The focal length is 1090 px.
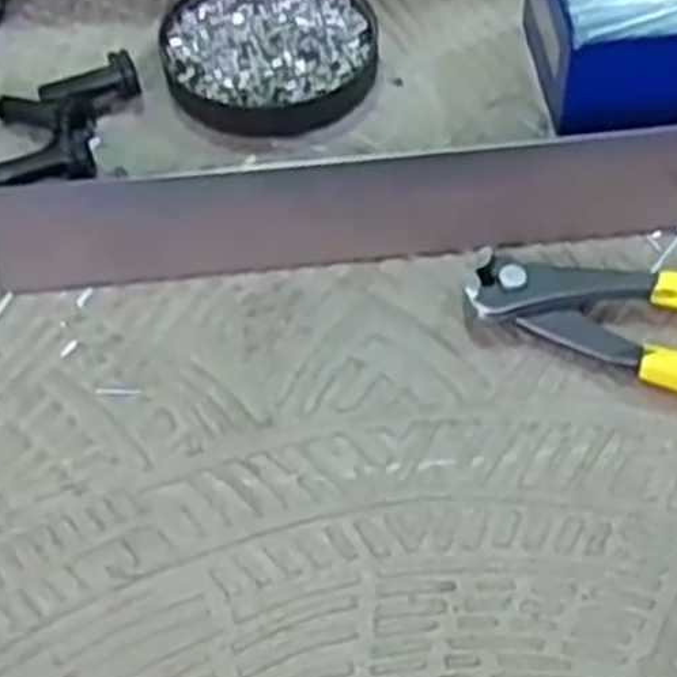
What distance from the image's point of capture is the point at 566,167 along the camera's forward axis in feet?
1.264

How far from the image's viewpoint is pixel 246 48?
444 millimetres

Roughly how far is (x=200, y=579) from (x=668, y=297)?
6.99 inches

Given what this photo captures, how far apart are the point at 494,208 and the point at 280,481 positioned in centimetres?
12.8

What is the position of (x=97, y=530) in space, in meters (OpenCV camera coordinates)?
(-0.072, 0.058, 0.328)

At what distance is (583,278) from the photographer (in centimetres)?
36.3

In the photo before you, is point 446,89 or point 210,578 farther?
point 446,89

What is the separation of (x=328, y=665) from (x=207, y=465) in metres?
0.076

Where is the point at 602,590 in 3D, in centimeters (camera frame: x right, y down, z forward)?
(7.7, 7.3, 30.6)

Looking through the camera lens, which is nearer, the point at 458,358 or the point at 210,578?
the point at 210,578

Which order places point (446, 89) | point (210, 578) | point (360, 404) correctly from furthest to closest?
point (446, 89) > point (360, 404) > point (210, 578)

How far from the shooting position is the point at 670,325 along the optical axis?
36.3 cm

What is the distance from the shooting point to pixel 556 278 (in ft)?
1.191

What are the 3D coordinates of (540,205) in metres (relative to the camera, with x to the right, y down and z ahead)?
(0.072, -0.047, 0.388)

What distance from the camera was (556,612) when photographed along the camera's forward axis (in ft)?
0.995

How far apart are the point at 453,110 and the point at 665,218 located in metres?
0.097

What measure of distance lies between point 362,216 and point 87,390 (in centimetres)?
11.2

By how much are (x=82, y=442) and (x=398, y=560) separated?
108mm

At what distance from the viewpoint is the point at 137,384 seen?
14.18 inches

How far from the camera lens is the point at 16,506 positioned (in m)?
0.336

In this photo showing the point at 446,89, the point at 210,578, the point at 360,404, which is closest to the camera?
the point at 210,578

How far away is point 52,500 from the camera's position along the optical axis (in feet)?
1.101

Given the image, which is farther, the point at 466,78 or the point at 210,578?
the point at 466,78
